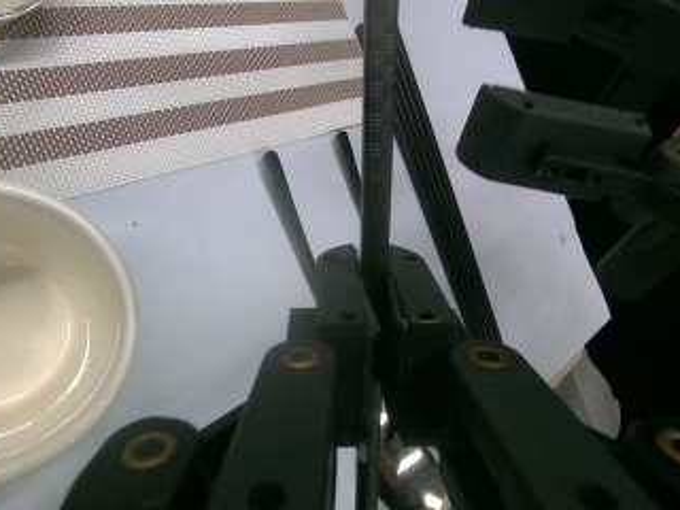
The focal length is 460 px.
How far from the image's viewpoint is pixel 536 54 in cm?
38.6

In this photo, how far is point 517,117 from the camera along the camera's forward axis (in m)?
0.108

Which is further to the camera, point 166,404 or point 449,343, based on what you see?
point 166,404

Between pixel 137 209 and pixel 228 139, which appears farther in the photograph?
pixel 228 139

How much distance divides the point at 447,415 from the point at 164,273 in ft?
0.436

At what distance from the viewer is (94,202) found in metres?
0.167

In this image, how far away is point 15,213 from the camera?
0.102 m

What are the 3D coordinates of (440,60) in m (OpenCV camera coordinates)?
(0.066, -0.129, 0.307)

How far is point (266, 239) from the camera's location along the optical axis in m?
0.207

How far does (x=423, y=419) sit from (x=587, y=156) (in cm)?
7.7

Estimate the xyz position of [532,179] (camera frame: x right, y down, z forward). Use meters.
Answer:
(0.050, -0.020, 0.122)

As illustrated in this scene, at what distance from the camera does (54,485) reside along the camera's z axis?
0.478 feet

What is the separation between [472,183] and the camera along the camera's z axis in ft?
1.000

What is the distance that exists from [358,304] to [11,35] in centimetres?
16.7

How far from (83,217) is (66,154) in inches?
3.10

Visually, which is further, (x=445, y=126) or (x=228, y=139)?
(x=445, y=126)

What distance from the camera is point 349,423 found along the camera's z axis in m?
0.083

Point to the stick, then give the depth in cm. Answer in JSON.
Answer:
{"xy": [379, 128], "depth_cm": 8.5}
